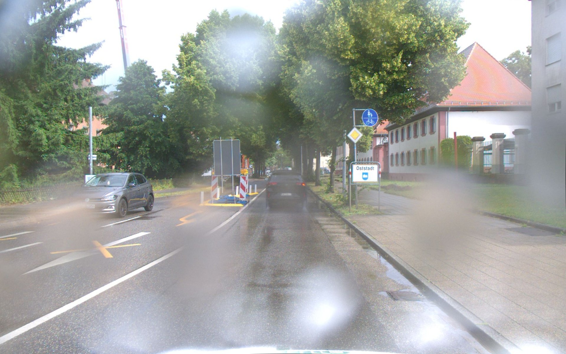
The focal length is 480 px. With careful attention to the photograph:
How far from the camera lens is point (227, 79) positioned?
38528 millimetres

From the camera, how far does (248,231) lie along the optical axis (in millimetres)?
22592

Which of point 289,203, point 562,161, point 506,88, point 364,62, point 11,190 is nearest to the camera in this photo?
point 364,62

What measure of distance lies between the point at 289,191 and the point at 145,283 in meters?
12.8

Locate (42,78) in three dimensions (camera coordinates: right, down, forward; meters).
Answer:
(-14.19, -5.30, 27.56)

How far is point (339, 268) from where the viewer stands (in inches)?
306

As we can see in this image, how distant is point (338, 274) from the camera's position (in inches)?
291

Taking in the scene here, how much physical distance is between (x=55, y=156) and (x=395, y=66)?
19701 mm

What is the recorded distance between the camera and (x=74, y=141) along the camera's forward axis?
29.3 meters

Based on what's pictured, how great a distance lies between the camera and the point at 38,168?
27477mm

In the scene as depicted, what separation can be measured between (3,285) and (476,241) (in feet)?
27.5

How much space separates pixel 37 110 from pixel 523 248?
24552 millimetres

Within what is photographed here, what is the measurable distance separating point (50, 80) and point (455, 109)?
115 feet

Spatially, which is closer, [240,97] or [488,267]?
[488,267]

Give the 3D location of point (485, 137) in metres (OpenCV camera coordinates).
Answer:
(15.58, -2.72, 37.54)

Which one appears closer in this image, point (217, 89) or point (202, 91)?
point (202, 91)

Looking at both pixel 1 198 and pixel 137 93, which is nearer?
pixel 1 198

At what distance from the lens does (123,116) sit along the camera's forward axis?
4947 cm

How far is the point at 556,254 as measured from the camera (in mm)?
8096

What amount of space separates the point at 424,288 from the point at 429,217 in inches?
322

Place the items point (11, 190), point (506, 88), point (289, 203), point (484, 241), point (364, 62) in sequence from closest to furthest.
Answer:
1. point (484, 241)
2. point (364, 62)
3. point (289, 203)
4. point (11, 190)
5. point (506, 88)

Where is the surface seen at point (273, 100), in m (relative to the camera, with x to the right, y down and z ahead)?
(-1.51, -7.45, 50.66)

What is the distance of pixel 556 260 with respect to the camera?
770 cm
